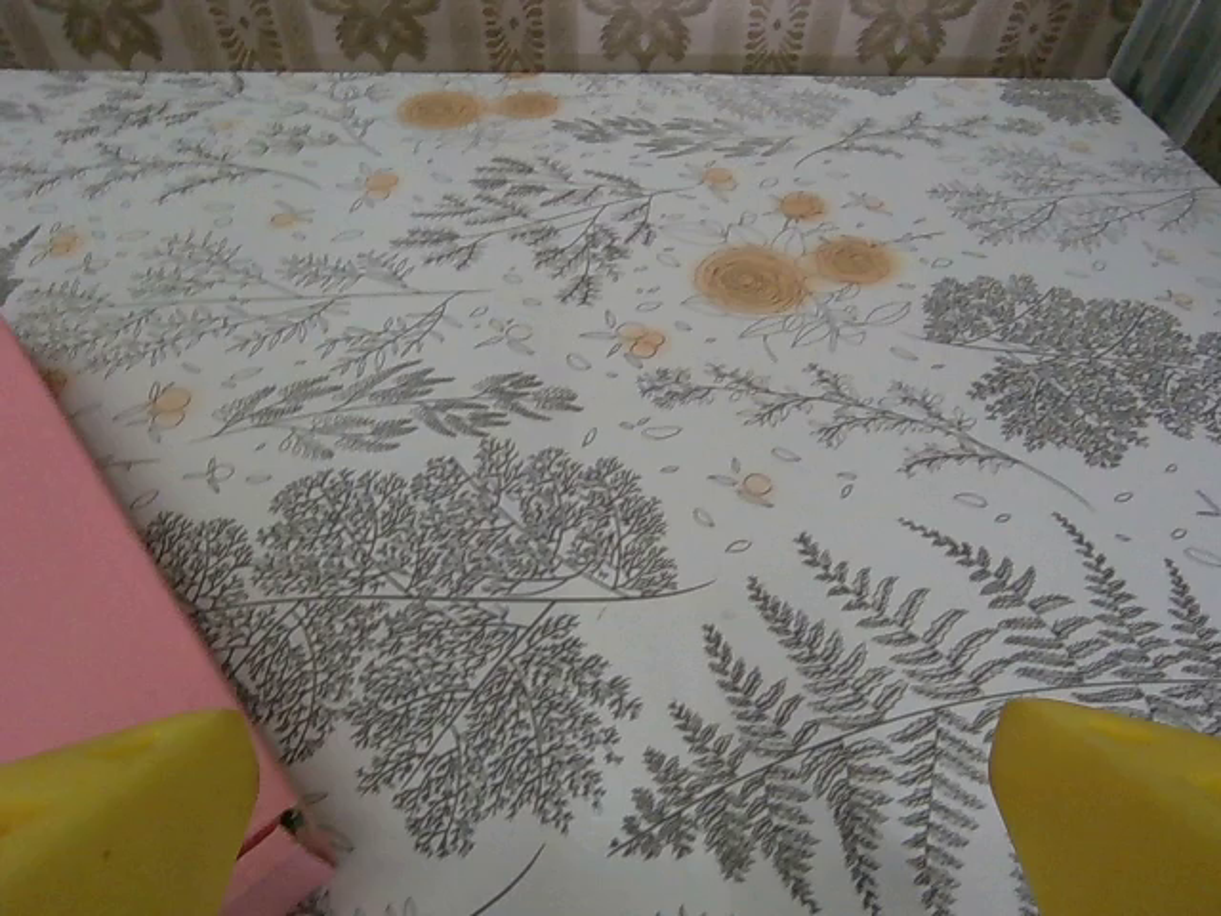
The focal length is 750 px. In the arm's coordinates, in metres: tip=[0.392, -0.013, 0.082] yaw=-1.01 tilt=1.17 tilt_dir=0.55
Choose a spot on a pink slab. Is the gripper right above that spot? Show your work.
Pink slab: at (84, 630)
Where the gripper would land: (618, 876)
Gap right in the image ~ -0.105 m
Gap up in the image ~ 0.038 m
Image right, in the arm's axes = (cos(yaw), sin(yaw)) = (cos(-1.01), sin(-1.01)) = (0.532, -0.847)
Image up, in the arm's axes = (-sin(yaw), cos(yaw)) = (0.847, 0.532)
Move = gap right * image right + gap up * image up = -0.105 * (0.532, -0.847) + 0.038 * (0.847, 0.532) = (-0.024, 0.109) m
Target = tip + move = (0.392, -0.013) + (-0.024, 0.109) = (0.368, 0.096) m
Distance to move = sqrt((-0.024)**2 + 0.109**2) = 0.112 m
Lined up (within 0.02 m)? 0.112 >= 0.02, so no
